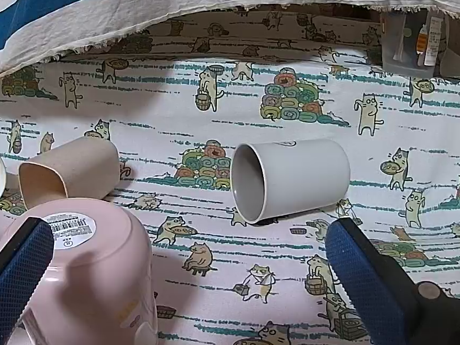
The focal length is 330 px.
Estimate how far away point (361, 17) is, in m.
0.476
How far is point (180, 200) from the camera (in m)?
0.370
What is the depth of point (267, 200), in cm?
28.6
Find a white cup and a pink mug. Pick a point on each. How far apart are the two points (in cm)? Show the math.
White cup: at (275, 179), depth ≈ 28.9 cm
Pink mug: at (91, 324), depth ≈ 12.5 cm
Gap across the image ≈ 12.9 cm
Depth gap = 28.9 - 12.5 = 16.4 cm
Total distance = sqrt(gap across the image^2 + depth gap^2) = sqrt(12.9^2 + 16.4^2) = 20.9 cm
